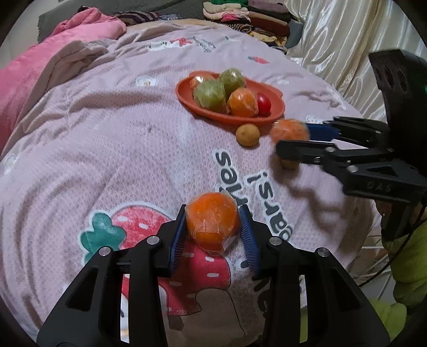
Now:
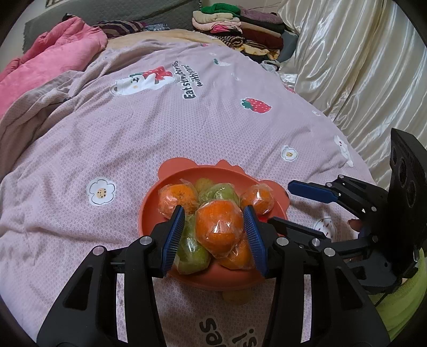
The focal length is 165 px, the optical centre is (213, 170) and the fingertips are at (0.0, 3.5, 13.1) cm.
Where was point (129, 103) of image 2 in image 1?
[163, 52]
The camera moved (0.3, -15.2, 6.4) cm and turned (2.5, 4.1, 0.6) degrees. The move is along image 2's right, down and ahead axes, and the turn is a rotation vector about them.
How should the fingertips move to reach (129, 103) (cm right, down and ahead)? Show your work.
Match in image 1: (163, 52)
Lens distortion: too large to triangulate
Depth ≈ 24.5 cm
Right of the camera ≈ -14.7 cm
Down from the camera ≈ -11.8 cm
From the fingertips = (right, down, depth) − fingertips = (-14.7, -11.8, 24.5) − (0.0, 3.5, 13.1) = (-14.7, -15.3, 11.4) cm
If I closed now, would that point be between the fingertips? no
